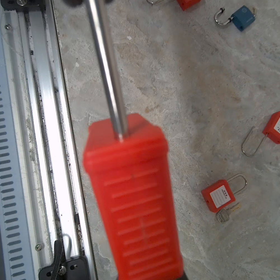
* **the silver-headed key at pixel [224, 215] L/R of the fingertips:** right
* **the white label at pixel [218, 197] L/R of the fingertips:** right
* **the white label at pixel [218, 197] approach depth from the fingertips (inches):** 7.8
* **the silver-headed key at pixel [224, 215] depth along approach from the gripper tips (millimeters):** 198
